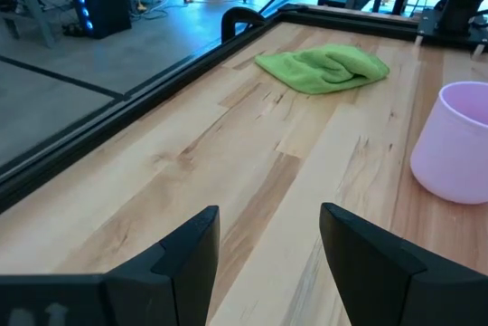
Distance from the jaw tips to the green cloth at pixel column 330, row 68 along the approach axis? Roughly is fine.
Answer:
The green cloth at pixel column 330, row 68: 36 cm.
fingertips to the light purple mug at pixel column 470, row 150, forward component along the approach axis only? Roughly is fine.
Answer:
Approximately 13 cm.
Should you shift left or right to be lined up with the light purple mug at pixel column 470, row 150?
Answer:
I'd say right.
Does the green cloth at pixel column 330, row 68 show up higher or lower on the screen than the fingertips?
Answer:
The green cloth at pixel column 330, row 68 is higher in the image.
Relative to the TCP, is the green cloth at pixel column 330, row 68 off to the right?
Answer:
Yes.
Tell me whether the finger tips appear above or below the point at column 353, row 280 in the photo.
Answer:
The finger tips appear above the point at column 353, row 280 in the photo.
